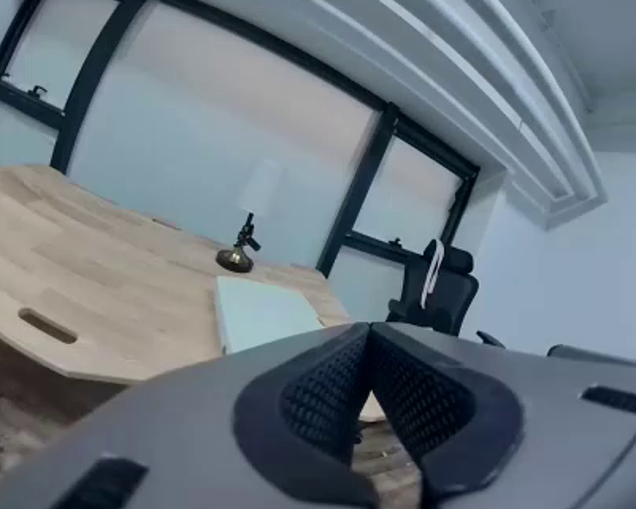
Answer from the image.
[request] Compute the depth of the spot at (352,246) in camera coordinates.
[reply] Close to 145.7 centimetres.
[request] Please tell me the depth of the spot at (379,84) as seen from the camera.
[reply] Maybe 104.4 centimetres.
[request] What distance separates the spot at (178,159) from the camera?
[reply] Depth: 113.7 centimetres.
[request] distance camera the spot at (530,94)
[reply] Looks like 73.6 centimetres.
[request] The spot at (530,94) and the spot at (352,246): distance?
[reply] I'd say 133.6 centimetres.
[request] What's the camera depth reading for the spot at (252,187)?
[reply] Roughly 70.6 centimetres from the viewpoint.
[request] Measure how far the spot at (178,159) and the spot at (151,227) are from each other.
[reply] Straight line: 53.7 centimetres.
